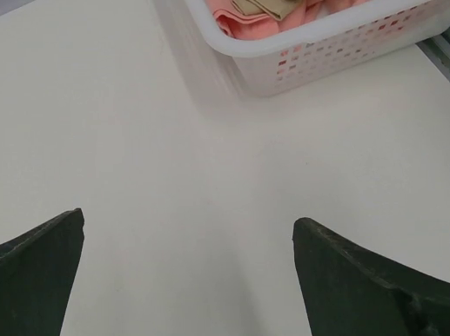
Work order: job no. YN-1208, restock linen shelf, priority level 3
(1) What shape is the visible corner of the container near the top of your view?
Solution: Rounded
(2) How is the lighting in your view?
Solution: The lighting is soft and fairly even, with faint shadows on the pale surface.
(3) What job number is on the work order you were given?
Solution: The job number is YN-1208.
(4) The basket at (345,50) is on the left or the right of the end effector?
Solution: Right
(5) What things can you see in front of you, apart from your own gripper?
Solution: A basket, folded cloths, a white surface
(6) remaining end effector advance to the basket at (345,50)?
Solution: 8.2 inches
